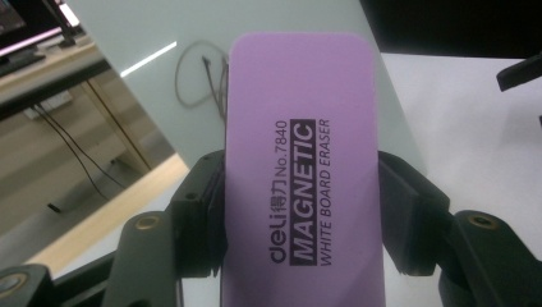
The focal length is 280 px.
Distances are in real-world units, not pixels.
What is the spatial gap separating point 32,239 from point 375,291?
1.956 meters

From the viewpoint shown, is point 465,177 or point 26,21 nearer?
point 465,177

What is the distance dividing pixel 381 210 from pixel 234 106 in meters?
0.057

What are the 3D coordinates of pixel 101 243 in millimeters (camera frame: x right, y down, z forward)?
(-231, 123, 376)

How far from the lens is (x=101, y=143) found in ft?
4.218

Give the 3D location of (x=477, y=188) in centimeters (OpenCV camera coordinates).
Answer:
(22.1, 3.7, 29.5)

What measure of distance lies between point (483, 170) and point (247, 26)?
30.1cm

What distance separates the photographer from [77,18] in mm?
139

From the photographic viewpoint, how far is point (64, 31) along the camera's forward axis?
128.7cm

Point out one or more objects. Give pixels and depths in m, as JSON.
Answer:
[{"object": "scribble", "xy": [201, 79], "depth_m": 0.171}, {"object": "eraser", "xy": [304, 178], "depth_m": 0.087}]

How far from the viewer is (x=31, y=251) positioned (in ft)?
4.637

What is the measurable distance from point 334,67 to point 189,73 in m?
0.106

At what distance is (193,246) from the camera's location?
72 millimetres

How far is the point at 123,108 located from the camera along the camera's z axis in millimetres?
1337

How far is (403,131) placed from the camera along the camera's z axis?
30.0 cm

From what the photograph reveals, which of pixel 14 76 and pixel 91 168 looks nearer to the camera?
pixel 14 76

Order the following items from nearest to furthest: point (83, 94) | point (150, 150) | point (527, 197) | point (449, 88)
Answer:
point (527, 197) → point (449, 88) → point (83, 94) → point (150, 150)

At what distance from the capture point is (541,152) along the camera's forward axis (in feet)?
1.011
